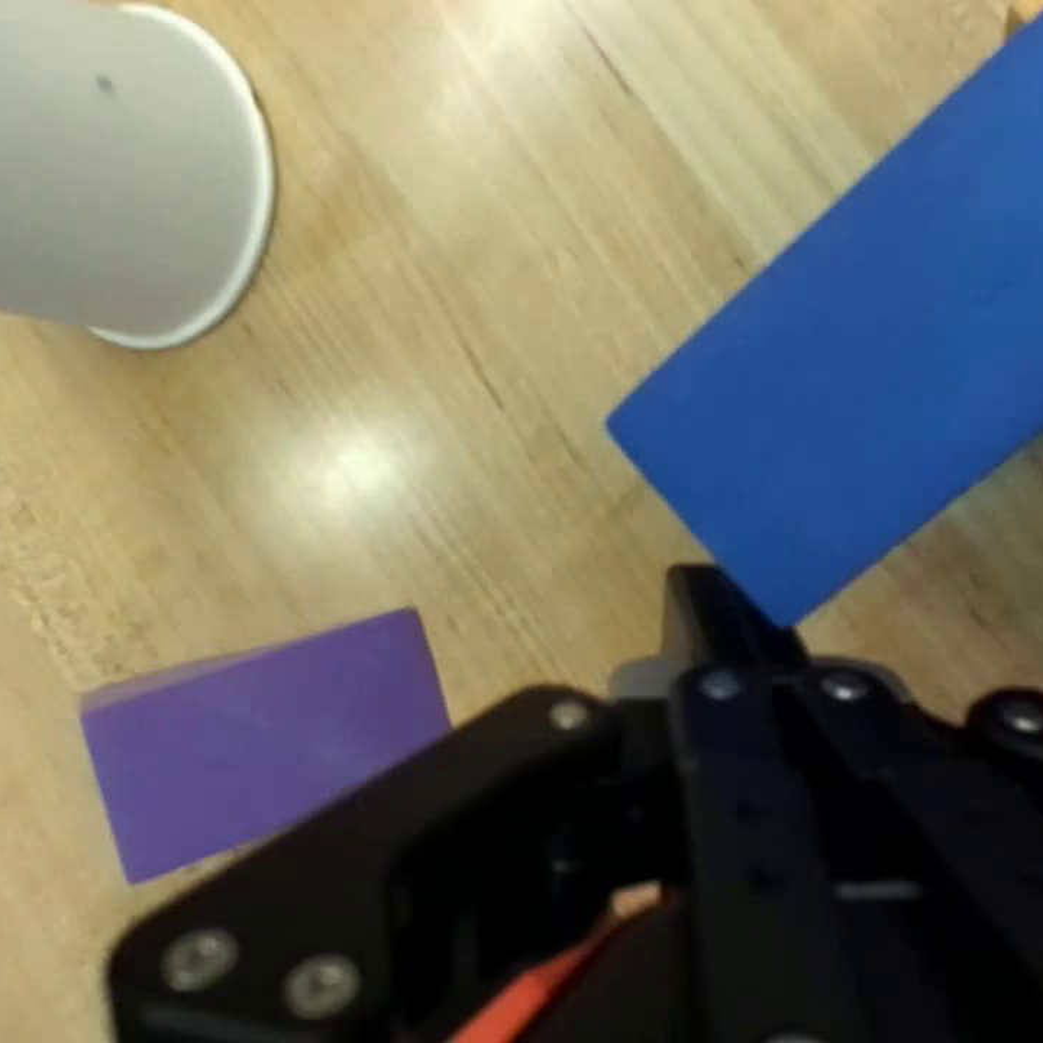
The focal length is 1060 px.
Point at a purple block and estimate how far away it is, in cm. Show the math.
Pixel: (235, 736)
Opposite edges: (101, 791), (439, 691)
Size in pixels = √((439 - 101)² + (791 - 691)²) = 352 px
True size ≈ 7.3 cm
Depth = focal length · true size / size in pixels = 1060 · 7.3 / 352 = 22.0 cm
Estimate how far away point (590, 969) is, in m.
0.087
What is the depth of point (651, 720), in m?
0.128
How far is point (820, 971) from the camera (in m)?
0.074
